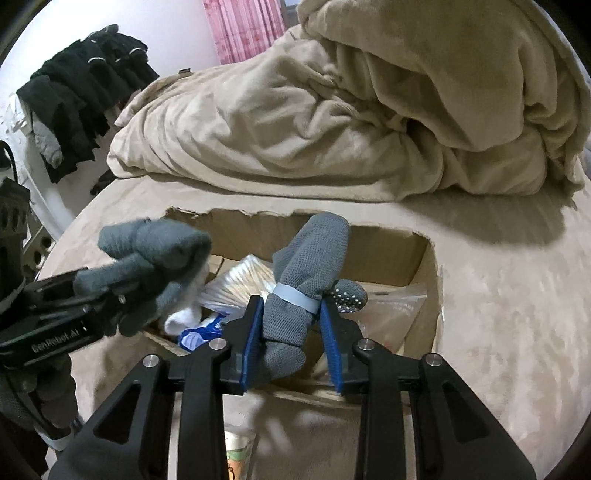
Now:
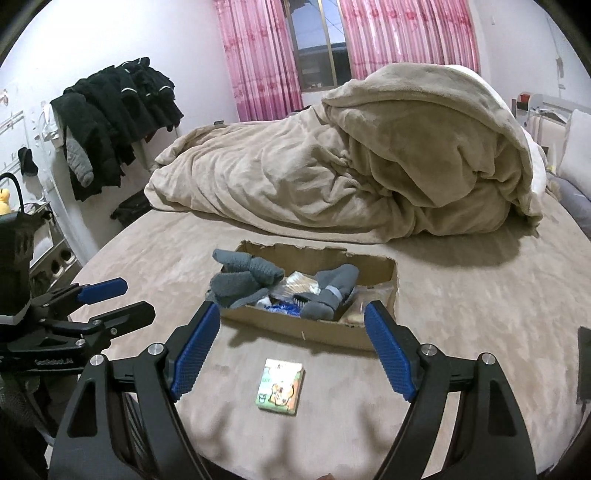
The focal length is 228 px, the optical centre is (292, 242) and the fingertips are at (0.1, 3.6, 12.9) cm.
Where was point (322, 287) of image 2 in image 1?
[275, 283]
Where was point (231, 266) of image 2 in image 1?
[109, 249]
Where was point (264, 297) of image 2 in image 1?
[180, 307]
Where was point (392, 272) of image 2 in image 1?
[421, 260]
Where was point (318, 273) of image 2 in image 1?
[275, 255]
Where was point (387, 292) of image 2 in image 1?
[414, 306]
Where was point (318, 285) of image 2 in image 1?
[273, 281]
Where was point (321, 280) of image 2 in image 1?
[275, 268]
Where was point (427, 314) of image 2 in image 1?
[469, 328]
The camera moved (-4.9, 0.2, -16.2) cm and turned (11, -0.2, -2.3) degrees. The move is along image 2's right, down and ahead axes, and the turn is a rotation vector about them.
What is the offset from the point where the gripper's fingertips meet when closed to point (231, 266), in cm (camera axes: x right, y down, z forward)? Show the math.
Match in image 1: (109, 249)
Lens distortion: too large to triangulate
Depth by eye ≈ 29.4 cm
Right of the camera ≈ -8.1 cm
Down from the camera ≈ 3.2 cm
Offset = (right, down, depth) − fingertips = (-8.1, 3.2, 29.4) − (0.1, 3.6, 12.9) = (-8.2, -0.4, 16.5) cm
Would the fingertips close on that exact spot? no
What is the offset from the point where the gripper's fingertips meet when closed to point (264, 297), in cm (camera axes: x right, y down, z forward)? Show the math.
Match in image 1: (180, 307)
Lens distortion: too large to triangulate
Depth by eye ≈ 30.4 cm
Right of the camera ≈ -3.8 cm
Down from the camera ≈ 7.5 cm
Offset = (right, down, depth) − fingertips = (-3.8, 7.5, 30.4) − (0.1, 3.6, 12.9) = (-3.9, 3.9, 17.5) cm
Would the fingertips close on that exact spot? no
